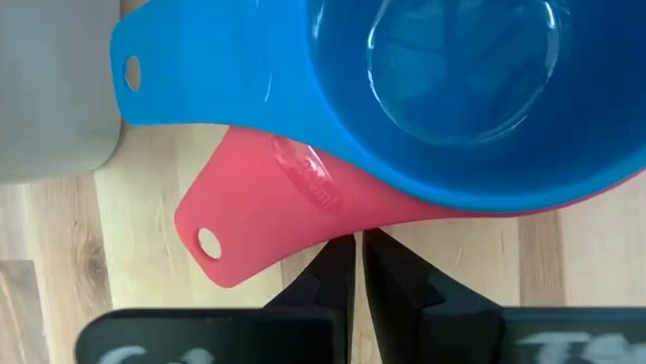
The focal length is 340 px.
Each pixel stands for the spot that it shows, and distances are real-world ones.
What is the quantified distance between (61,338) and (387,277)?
183mm

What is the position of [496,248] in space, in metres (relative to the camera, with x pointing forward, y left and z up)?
(0.120, -0.062, -0.024)

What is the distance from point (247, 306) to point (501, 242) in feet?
0.34

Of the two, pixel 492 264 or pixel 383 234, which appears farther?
pixel 492 264

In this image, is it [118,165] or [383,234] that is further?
[118,165]

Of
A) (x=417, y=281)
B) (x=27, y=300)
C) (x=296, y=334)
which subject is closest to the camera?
(x=296, y=334)

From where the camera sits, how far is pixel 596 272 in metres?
0.11

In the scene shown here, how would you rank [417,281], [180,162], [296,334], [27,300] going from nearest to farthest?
[296,334] → [417,281] → [180,162] → [27,300]

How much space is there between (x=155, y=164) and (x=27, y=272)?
0.10 meters

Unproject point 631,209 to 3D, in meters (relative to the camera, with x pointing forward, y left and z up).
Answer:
(0.109, -0.101, -0.009)

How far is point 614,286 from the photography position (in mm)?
112

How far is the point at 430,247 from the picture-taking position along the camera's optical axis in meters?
0.12

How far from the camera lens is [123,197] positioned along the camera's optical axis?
6.00 inches

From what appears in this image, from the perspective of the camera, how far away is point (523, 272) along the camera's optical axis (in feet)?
0.39

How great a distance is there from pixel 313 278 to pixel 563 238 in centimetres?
9.6

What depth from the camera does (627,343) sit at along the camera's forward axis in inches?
1.39

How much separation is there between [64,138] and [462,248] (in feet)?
0.50

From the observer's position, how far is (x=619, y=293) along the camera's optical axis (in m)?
0.11

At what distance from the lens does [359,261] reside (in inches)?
4.89

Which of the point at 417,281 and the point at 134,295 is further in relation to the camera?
the point at 134,295

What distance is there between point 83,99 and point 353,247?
116 millimetres

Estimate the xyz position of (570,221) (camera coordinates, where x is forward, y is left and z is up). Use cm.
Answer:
(11.3, -8.4, -1.4)

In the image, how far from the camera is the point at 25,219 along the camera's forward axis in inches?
6.56
